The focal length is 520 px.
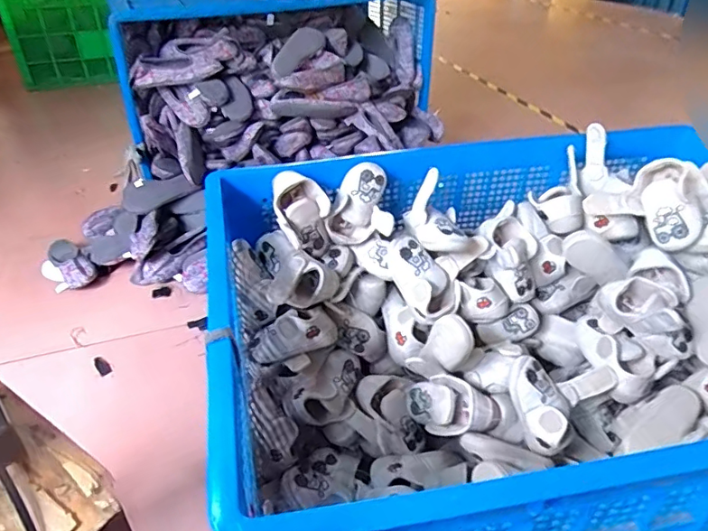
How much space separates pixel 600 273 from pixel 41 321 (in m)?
1.475

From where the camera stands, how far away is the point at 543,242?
92.4 centimetres

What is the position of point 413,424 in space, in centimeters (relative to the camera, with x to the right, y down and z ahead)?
(9.6, 26.2, 86.3)

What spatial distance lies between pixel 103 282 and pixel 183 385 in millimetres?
530

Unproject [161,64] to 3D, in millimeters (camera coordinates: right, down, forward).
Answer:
(-576, -600, 1524)

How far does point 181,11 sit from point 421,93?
0.813m

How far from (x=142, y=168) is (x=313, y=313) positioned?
1.053 m

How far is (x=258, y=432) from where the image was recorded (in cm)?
80.1

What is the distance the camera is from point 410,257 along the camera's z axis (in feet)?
2.776

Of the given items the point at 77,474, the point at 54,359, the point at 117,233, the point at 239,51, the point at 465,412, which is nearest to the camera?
the point at 77,474

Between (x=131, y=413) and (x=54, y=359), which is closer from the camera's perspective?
(x=131, y=413)

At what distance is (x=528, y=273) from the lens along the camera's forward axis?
91.2cm

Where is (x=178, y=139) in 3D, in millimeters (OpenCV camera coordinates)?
(-528, -378, 1534)

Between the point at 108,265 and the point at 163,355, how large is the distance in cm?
41.1

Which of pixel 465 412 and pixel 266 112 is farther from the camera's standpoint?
pixel 266 112

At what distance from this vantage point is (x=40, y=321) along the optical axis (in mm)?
1492

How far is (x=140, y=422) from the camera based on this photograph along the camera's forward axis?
1.105m

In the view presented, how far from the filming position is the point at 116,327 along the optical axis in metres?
1.455

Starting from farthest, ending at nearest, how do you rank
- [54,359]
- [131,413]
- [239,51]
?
[239,51] > [54,359] > [131,413]

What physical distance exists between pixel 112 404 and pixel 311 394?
599 millimetres

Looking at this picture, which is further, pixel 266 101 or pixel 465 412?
pixel 266 101

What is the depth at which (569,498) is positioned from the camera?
1.463 feet

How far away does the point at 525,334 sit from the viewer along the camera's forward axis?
0.905 m
